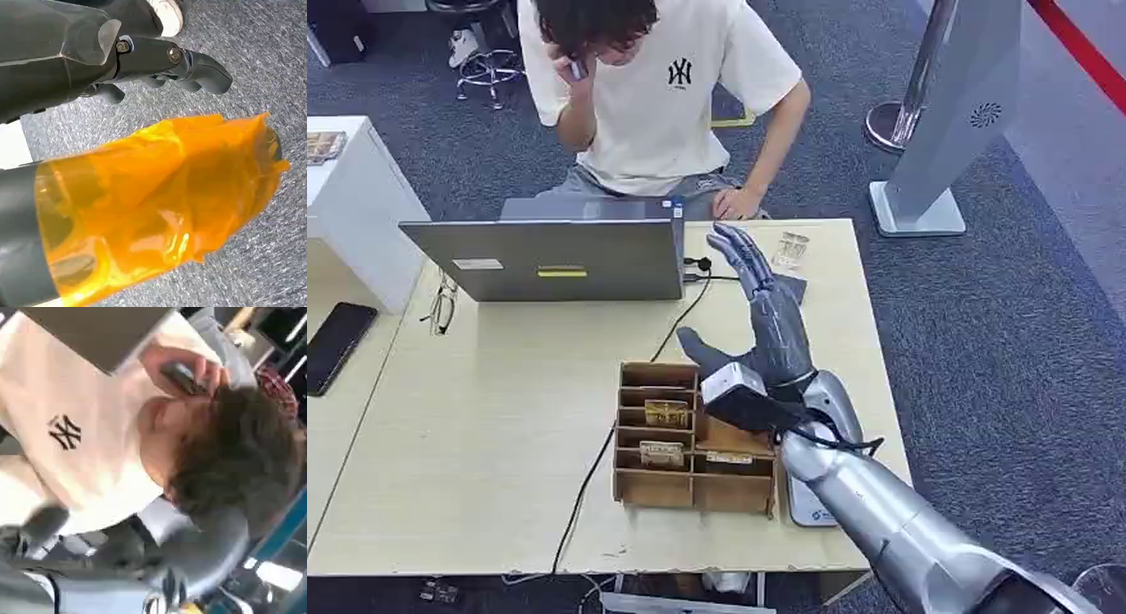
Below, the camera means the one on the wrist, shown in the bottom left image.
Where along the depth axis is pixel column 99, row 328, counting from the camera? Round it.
31 centimetres
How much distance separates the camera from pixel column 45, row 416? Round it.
88 centimetres
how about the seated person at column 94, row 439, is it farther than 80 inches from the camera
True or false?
False
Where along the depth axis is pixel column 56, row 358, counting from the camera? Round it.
88 centimetres
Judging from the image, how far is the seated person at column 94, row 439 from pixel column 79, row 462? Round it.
5 centimetres
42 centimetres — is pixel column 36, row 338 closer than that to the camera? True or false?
False
